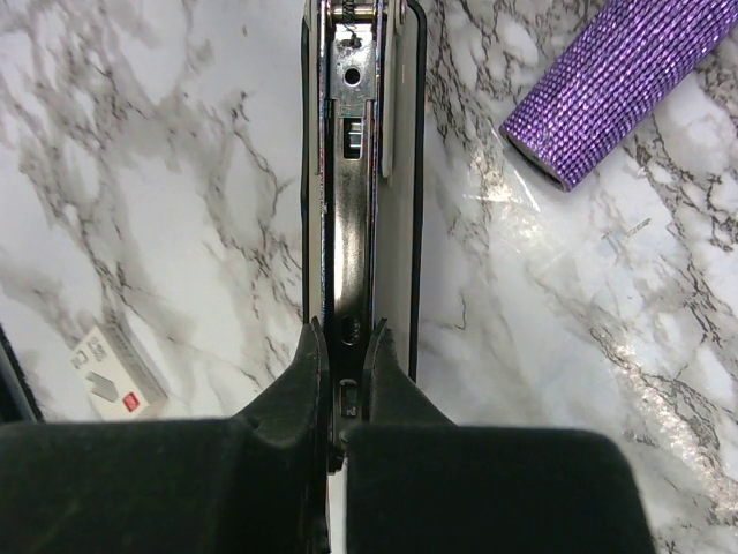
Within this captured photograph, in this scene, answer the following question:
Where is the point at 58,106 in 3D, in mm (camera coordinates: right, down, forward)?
(-189, -104, 269)

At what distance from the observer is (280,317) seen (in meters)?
0.225

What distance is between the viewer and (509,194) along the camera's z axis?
7.51 inches

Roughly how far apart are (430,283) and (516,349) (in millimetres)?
46

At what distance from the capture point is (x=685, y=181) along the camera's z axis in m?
0.171

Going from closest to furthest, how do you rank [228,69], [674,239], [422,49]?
[422,49] → [674,239] → [228,69]

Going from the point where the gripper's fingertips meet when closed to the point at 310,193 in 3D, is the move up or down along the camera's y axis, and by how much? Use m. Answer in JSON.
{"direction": "up", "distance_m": 0.044}

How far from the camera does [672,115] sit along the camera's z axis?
172 mm

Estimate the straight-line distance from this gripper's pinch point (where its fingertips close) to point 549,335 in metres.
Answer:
0.088

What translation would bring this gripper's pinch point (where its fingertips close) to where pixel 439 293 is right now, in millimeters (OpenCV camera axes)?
(36, -13, 52)

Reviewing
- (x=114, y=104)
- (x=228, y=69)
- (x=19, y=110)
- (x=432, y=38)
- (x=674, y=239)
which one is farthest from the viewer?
(x=19, y=110)

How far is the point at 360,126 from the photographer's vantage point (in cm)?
11.9

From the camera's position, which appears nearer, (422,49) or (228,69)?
(422,49)

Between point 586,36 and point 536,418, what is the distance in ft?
0.478

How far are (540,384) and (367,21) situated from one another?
15.1 cm

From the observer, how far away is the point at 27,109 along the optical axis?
0.907 feet

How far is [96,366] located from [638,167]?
278mm

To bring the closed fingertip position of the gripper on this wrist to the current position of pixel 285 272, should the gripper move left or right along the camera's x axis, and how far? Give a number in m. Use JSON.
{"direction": "left", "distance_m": 0.037}

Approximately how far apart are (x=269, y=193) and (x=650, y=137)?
0.552 feet

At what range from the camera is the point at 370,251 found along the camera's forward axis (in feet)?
0.415

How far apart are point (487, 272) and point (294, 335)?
9.7cm

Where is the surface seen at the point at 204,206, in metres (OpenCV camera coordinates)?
(-0.088, -0.039, 0.238)

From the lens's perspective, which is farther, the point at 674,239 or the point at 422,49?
the point at 674,239

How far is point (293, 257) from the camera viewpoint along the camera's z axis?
22.2cm

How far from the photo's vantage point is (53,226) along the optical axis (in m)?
0.272

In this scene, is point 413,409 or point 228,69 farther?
point 228,69

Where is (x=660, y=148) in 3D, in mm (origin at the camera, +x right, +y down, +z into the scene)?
(112, -51, 173)
